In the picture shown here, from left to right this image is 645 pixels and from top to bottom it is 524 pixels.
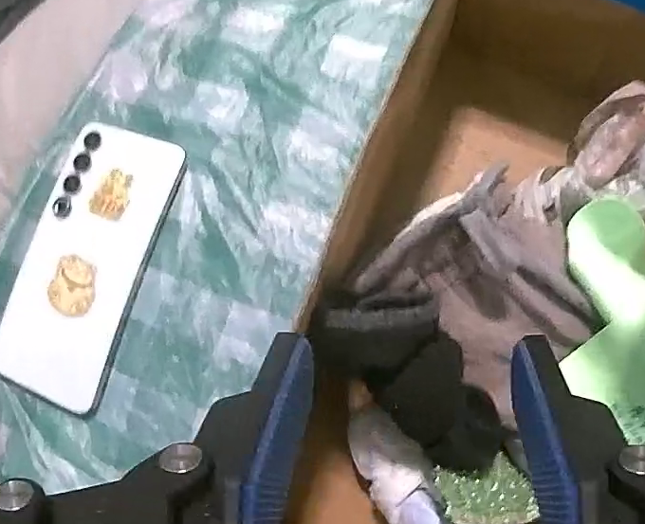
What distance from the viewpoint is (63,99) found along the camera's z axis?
25.56 inches

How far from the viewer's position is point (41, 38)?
66.9 centimetres

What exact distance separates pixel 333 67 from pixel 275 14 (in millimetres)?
59

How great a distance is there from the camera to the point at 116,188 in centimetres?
32.3

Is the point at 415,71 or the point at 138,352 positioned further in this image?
the point at 138,352

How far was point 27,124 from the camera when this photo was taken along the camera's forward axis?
64.2 cm

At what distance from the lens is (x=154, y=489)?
3.11 inches

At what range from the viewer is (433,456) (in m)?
0.228

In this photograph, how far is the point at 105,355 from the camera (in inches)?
11.73

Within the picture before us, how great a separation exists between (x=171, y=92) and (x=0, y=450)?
23.8 cm

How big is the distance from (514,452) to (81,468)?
0.222 metres

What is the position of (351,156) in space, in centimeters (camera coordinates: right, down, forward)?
(1.6, -6.0, 32.8)

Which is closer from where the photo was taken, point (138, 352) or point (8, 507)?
point (8, 507)

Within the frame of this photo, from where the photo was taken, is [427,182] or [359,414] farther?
[427,182]

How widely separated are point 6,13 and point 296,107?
23.41 inches

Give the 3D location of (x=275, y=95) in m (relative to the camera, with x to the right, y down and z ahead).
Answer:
(-0.030, -0.100, 0.341)

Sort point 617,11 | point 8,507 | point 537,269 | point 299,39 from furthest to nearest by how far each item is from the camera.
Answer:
point 299,39 > point 617,11 > point 537,269 > point 8,507

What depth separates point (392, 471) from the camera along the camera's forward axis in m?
0.243

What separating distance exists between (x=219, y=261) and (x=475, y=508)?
18.2cm

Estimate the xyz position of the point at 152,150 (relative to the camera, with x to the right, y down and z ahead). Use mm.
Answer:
(-102, -63, 329)

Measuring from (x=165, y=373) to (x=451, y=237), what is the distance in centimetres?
16.9

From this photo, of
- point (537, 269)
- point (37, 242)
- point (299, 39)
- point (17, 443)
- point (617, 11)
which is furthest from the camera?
point (299, 39)

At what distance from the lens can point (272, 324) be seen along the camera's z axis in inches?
11.97
